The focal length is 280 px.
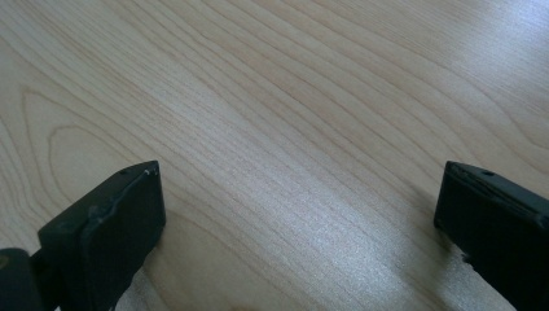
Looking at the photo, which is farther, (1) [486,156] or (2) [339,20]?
(2) [339,20]

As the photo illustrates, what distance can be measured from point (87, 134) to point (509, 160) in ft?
0.550

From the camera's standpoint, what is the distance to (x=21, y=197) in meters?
0.102

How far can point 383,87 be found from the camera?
0.123 metres

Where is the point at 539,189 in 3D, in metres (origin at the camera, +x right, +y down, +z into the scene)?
(0.097, 0.012, 0.102)

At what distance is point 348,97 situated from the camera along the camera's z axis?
4.77 inches

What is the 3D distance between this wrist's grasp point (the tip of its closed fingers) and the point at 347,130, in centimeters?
2.8

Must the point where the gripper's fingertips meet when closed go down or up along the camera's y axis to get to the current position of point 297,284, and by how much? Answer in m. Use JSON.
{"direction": "down", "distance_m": 0.033}

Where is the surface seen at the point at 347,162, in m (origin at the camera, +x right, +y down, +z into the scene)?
(0.028, 0.002, 0.108)

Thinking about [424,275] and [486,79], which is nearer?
[424,275]

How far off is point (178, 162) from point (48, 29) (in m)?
0.108

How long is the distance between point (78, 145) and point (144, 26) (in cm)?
7.0

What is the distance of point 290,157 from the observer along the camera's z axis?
10.9 centimetres

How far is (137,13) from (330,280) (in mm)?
156

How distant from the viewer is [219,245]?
95 mm

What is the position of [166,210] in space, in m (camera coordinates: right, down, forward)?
(-0.039, 0.020, 0.101)

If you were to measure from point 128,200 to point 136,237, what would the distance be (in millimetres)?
10

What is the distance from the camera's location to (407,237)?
0.095 metres

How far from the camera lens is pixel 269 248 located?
9.4 centimetres

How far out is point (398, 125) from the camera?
0.377 feet

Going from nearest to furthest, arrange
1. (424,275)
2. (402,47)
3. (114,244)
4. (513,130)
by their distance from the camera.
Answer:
(114,244), (424,275), (513,130), (402,47)

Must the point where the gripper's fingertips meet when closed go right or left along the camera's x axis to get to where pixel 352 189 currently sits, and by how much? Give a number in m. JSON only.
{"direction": "right", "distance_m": 0.020}

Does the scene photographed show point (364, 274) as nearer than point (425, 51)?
Yes

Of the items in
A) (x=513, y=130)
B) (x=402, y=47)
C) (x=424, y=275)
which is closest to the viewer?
(x=424, y=275)

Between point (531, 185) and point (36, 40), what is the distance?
0.225 metres

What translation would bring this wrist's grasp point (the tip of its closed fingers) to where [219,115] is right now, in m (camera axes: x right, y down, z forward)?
(-0.031, -0.025, 0.005)

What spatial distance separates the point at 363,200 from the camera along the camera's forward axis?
101 millimetres
